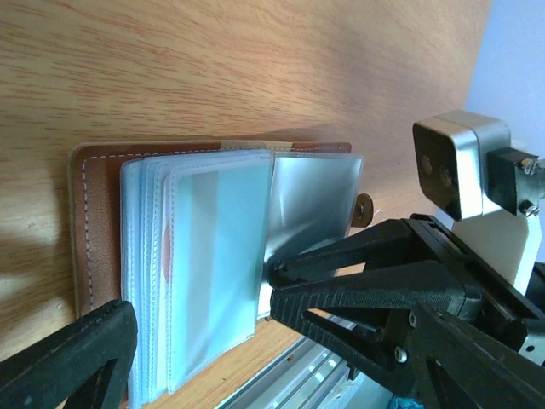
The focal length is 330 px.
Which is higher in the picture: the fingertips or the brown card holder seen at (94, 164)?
the brown card holder seen at (94, 164)
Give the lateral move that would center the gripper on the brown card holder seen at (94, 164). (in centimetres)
left 5.2 centimeters
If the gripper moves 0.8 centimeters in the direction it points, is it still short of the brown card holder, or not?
yes
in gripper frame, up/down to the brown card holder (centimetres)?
up 4.0 centimeters
